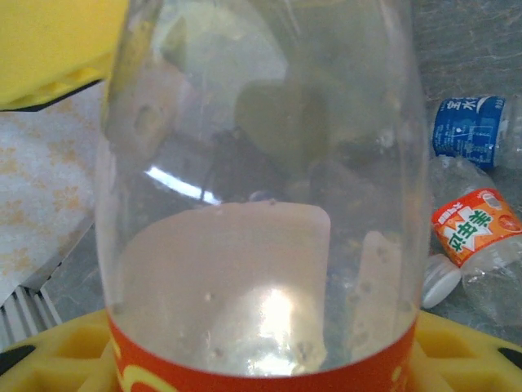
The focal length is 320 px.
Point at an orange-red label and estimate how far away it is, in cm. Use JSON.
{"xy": [479, 220], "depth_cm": 22.1}
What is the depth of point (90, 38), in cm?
10.6
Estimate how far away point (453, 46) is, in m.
0.39
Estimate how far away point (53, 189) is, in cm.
60.6
